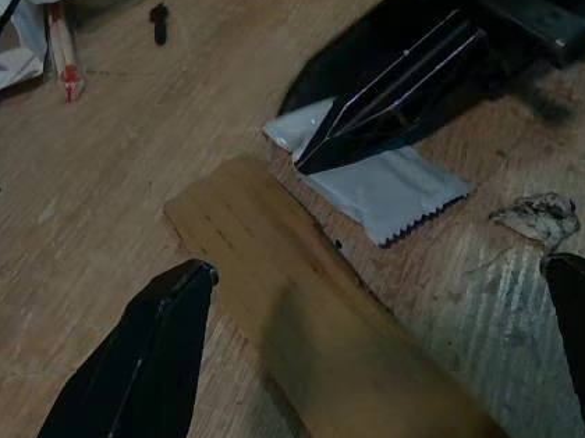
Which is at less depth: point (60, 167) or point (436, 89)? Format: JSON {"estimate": "point (436, 89)"}
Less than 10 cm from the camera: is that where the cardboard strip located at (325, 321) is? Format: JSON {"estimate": false}
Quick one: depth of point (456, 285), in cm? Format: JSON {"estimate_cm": 17.4}
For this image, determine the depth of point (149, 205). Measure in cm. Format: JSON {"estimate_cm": 21.4}
